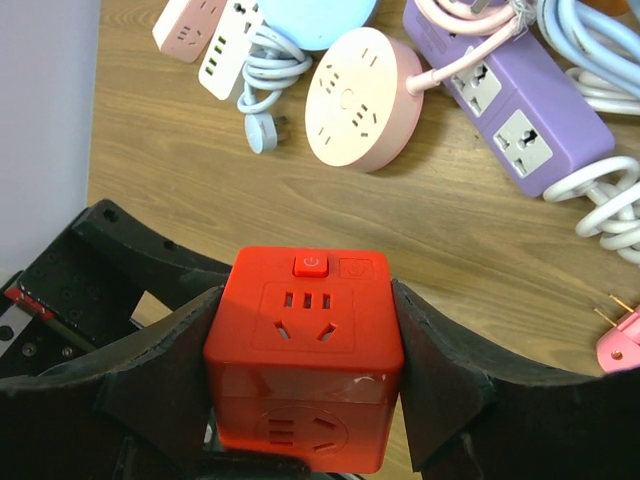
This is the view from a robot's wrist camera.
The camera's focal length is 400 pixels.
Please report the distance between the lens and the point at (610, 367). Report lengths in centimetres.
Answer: It's about 24.3 centimetres away.
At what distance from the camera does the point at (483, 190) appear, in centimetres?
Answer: Around 28.7 centimetres.
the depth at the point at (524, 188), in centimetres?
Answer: 25.1 centimetres.
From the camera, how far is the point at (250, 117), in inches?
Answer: It's 13.7 inches away.
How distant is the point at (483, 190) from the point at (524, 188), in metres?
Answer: Around 0.038 metres.
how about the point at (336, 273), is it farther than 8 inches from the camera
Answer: no
